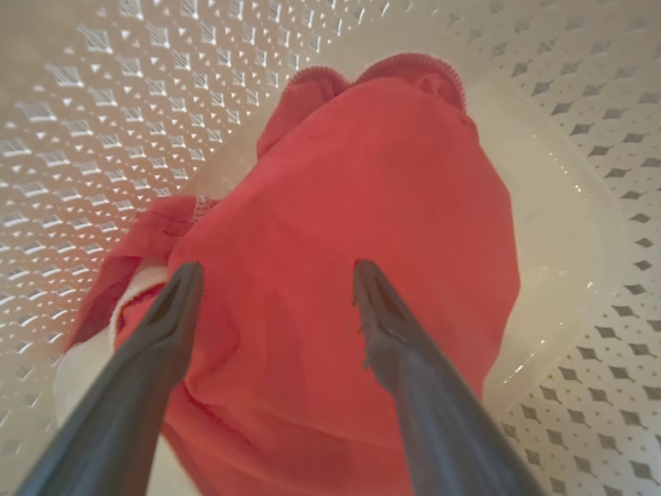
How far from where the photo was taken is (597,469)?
0.15 metres

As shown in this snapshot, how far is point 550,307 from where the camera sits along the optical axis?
19.9 centimetres

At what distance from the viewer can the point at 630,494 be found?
13.9 centimetres

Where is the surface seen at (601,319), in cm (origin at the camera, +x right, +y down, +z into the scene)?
(12.1, 3.2, 18.2)

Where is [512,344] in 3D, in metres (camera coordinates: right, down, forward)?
(0.091, 0.048, 0.203)

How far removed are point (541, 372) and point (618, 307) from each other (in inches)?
1.82

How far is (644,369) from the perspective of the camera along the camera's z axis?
159 mm

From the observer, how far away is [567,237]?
18.7 centimetres

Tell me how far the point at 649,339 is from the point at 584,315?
0.098 ft

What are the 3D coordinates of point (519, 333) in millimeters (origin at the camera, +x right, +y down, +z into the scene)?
(94, 43, 202)

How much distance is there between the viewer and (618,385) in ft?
0.54

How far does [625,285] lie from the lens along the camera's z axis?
17.3 centimetres

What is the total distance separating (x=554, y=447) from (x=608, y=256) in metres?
0.09

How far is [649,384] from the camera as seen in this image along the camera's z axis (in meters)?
0.16

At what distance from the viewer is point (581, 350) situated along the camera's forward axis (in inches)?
7.29

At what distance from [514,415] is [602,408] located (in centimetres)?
3.9

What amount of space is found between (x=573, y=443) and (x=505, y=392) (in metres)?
0.04
